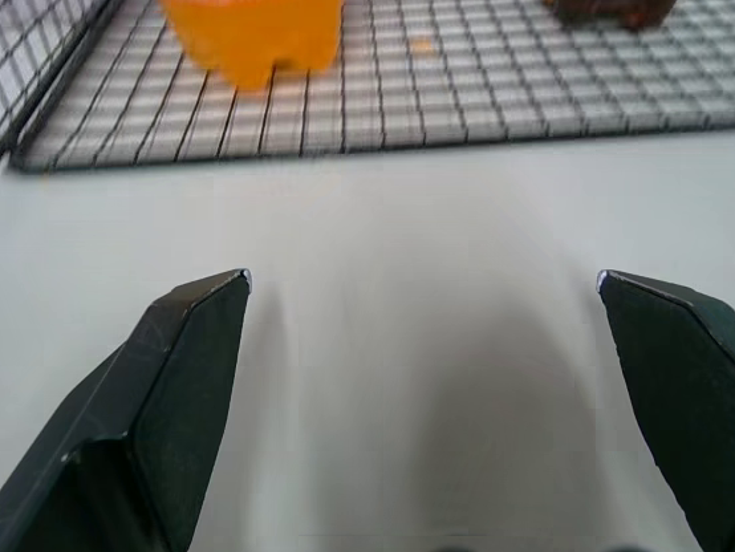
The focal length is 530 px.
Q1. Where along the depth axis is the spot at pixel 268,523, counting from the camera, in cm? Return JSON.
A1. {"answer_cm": 10}

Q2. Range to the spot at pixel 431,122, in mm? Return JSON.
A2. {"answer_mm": 182}

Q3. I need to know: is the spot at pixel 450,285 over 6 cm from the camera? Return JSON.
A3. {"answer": true}

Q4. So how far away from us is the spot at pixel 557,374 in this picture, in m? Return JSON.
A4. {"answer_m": 0.12}

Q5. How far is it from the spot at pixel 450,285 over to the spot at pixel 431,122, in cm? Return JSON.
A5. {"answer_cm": 7}

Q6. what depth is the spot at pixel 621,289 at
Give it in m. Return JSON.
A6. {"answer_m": 0.10}

